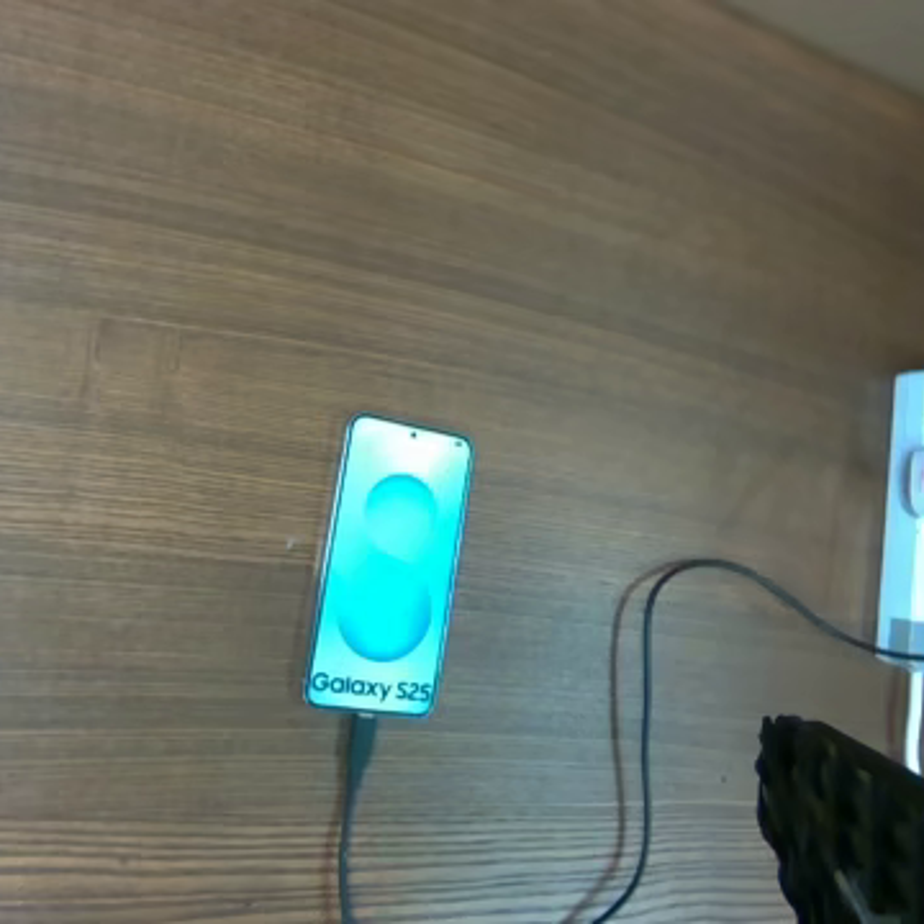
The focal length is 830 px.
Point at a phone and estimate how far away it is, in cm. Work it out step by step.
Location: (406, 463)
Edges: (368, 711), (409, 424)
Apparent size = sqrt((409 - 368)**2 + (711 - 424)**2) = 290 px
Actual size ~ 14.5 cm
Depth = focal length * actual size / apparent size = 830 * 14.5 / 290 = 41.5 cm
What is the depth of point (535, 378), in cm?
46.8
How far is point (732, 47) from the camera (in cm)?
54.1
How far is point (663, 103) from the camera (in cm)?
51.6
